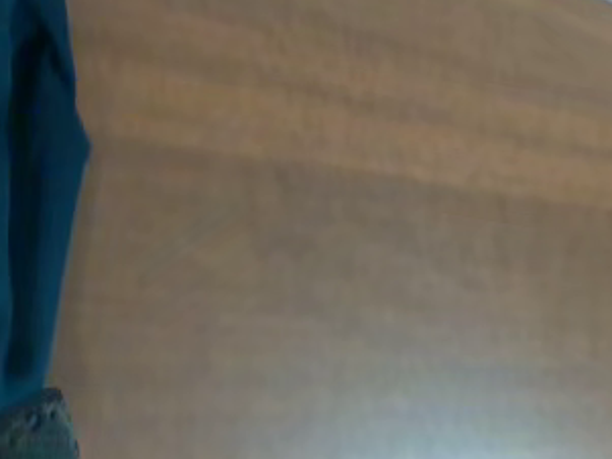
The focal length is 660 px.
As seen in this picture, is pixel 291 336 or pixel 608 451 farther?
pixel 608 451

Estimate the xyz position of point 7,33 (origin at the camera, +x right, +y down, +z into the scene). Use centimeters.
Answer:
(-11.5, -7.7, 26.9)

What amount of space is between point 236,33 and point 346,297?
0.15 metres

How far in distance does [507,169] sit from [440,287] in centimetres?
8.7

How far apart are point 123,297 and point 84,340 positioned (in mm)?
24

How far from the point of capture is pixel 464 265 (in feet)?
1.27

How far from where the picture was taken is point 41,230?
29.2 cm

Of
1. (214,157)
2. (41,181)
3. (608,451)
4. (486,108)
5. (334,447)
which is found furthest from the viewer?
(608,451)

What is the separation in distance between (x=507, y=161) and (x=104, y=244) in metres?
0.24

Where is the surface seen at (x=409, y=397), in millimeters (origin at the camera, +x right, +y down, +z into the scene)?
(60, 95, 375)

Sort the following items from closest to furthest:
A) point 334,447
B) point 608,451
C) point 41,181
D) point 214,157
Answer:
1. point 41,181
2. point 214,157
3. point 334,447
4. point 608,451

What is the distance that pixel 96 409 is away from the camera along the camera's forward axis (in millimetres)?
317

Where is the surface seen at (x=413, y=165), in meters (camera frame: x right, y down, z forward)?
(0.063, -0.037, 0.375)

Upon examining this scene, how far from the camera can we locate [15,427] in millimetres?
89

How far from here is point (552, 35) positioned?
0.41m

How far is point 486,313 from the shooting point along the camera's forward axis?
39.4 centimetres

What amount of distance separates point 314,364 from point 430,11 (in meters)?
0.21

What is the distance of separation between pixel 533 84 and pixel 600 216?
0.10 m

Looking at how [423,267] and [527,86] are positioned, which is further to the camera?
[527,86]

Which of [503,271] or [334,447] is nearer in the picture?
[334,447]

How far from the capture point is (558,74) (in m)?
0.41

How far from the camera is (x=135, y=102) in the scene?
321 millimetres

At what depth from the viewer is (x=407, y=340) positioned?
1.227 feet
